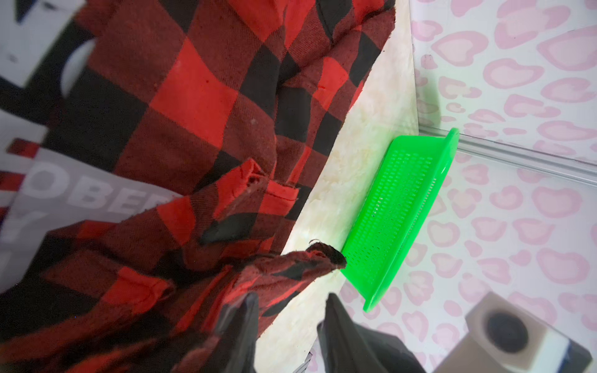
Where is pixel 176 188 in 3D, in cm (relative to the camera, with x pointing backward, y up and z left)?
(-11.9, -0.1, 6.5)

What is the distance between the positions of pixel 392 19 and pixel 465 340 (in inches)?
10.56

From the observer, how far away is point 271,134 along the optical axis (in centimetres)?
13.8

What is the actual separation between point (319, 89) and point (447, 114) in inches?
19.54

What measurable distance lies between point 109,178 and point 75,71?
0.138ft

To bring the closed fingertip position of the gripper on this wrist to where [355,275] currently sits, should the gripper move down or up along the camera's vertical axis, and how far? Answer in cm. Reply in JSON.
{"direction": "down", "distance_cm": 12.1}

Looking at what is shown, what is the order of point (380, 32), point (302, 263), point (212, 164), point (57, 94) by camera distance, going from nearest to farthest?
point (57, 94)
point (212, 164)
point (302, 263)
point (380, 32)

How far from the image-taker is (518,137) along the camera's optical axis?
1.533ft

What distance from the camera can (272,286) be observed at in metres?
0.152

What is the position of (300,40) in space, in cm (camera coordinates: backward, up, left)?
(-16.6, 10.8, -0.7)

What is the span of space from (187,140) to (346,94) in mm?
174

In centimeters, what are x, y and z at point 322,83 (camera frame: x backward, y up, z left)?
(-18.2, 8.4, -2.7)

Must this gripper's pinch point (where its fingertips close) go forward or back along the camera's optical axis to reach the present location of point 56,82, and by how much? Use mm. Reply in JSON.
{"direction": "back", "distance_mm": 19}

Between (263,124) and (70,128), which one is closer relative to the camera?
(70,128)

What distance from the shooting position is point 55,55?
0.072 meters

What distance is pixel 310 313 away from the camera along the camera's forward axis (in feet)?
1.564

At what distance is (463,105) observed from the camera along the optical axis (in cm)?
45.8

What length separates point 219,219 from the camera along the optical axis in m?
0.111

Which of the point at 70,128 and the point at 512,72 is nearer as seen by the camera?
the point at 70,128

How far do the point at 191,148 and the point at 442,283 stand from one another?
0.665 m

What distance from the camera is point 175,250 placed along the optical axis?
0.122 m

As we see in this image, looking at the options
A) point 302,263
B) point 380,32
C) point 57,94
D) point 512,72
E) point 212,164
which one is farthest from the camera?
point 512,72

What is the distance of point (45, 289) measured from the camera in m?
0.094

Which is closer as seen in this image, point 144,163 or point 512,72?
point 144,163

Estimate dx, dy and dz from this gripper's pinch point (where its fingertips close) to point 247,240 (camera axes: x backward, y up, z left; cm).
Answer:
(-4.7, 1.7, 2.9)

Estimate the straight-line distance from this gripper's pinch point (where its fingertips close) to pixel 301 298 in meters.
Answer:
0.343

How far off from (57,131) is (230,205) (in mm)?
72
